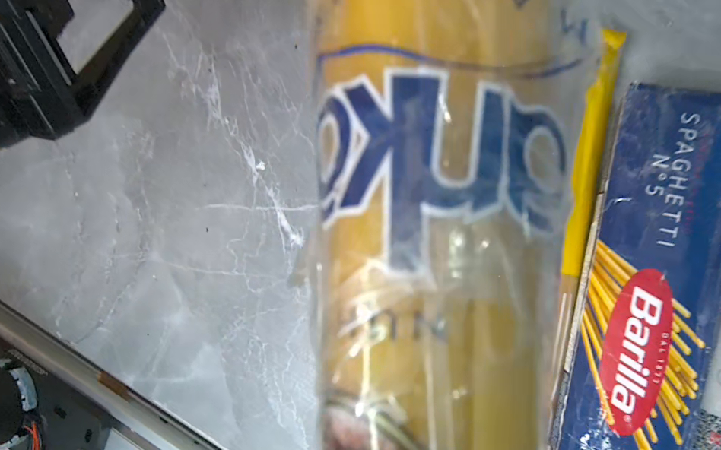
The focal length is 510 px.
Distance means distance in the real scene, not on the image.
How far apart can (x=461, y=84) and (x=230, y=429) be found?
1.320 feet

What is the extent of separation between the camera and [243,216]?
1.351 ft

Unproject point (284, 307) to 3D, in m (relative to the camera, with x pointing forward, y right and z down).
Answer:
(0.394, -0.053, 0.057)

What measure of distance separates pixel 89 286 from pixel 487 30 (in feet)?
1.591

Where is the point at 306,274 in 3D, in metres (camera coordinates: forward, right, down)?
(0.385, -0.036, 0.034)

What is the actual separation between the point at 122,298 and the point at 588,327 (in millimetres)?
371

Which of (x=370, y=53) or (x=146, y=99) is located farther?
(x=146, y=99)

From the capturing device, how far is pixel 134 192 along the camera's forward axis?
45.8cm

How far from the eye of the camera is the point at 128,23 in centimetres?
27.0

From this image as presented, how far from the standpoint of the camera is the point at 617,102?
11.64 inches

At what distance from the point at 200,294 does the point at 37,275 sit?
0.172 m

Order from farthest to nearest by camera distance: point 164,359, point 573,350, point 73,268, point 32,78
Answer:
1. point 73,268
2. point 164,359
3. point 573,350
4. point 32,78

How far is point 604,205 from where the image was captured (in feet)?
0.883

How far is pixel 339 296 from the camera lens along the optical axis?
63 millimetres

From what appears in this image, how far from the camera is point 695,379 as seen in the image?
24.3 cm

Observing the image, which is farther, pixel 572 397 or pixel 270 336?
pixel 270 336

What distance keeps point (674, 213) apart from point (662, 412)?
98 millimetres

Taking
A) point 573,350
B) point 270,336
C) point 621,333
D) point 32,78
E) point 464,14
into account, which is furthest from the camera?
point 270,336

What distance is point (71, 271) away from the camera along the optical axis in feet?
1.590

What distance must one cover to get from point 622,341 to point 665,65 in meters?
0.159

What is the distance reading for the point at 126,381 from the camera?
1.495ft

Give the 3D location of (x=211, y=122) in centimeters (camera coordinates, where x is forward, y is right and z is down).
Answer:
(42.7, -11.2, -7.5)
